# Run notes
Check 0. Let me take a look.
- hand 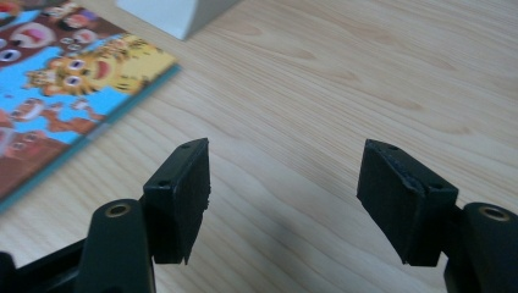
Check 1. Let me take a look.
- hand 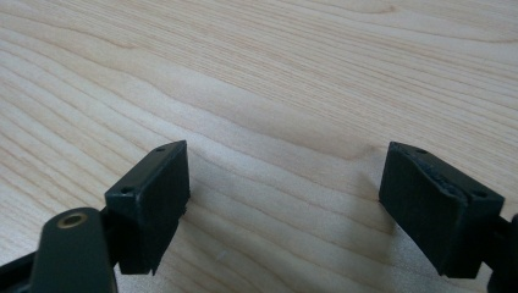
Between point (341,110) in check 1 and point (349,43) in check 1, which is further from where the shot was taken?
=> Point (349,43) in check 1
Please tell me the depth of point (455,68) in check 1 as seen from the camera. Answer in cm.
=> 13.6 centimetres
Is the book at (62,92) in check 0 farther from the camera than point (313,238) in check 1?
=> Yes
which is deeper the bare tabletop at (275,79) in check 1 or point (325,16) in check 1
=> Point (325,16) in check 1
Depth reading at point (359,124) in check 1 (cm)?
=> 12.1 centimetres
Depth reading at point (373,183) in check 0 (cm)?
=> 9.1 centimetres
